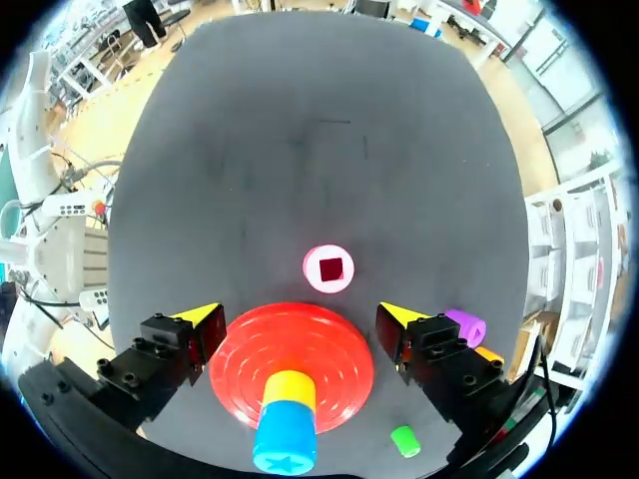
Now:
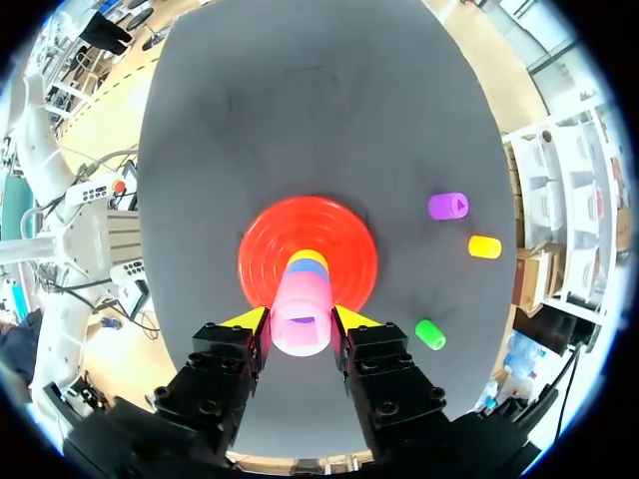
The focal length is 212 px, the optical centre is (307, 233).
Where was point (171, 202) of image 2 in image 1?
[143, 258]
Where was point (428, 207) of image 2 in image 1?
hidden
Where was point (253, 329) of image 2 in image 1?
on the gripper
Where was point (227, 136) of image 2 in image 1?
[214, 197]
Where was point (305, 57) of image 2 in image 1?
[332, 105]
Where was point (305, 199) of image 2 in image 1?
[297, 314]
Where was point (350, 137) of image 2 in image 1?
[370, 232]
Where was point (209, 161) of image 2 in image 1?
[189, 224]
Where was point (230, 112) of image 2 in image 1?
[224, 163]
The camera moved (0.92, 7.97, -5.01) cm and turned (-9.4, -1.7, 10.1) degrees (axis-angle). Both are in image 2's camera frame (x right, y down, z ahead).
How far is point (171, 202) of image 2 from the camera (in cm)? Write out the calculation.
Same point in image 1: (143, 258)
Lens distortion: too large to triangulate
Depth ~ 26.7 cm
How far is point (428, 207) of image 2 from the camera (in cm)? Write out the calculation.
Same point in image 1: hidden, so can't triangulate
Depth ~ 25.4 cm
